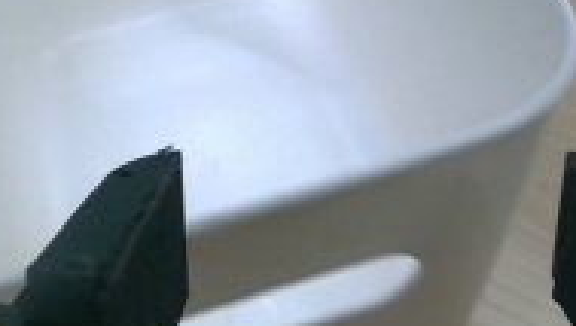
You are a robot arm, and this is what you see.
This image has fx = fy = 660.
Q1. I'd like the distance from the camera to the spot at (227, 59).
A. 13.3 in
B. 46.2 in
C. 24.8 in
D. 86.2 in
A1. A

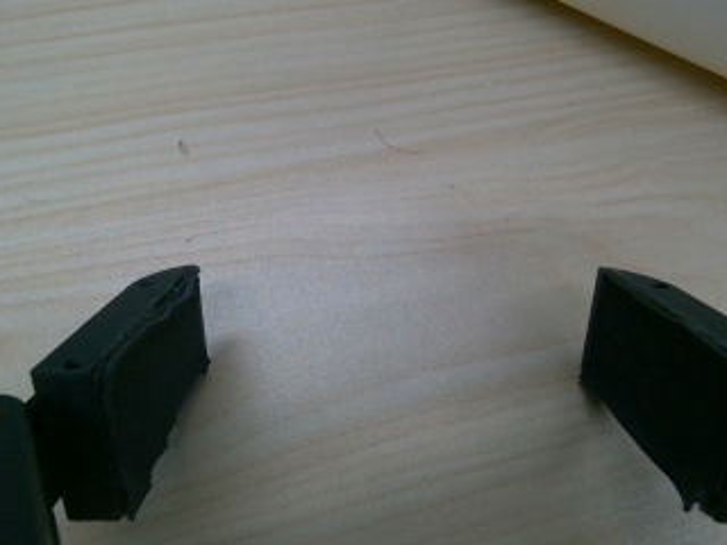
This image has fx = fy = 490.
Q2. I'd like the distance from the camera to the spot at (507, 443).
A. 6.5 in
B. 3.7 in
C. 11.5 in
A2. B

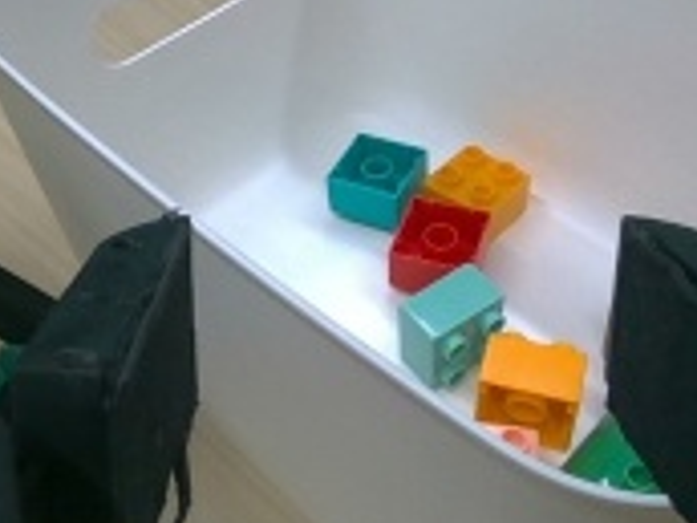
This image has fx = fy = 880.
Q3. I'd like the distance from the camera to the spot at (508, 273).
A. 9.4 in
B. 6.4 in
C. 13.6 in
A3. C

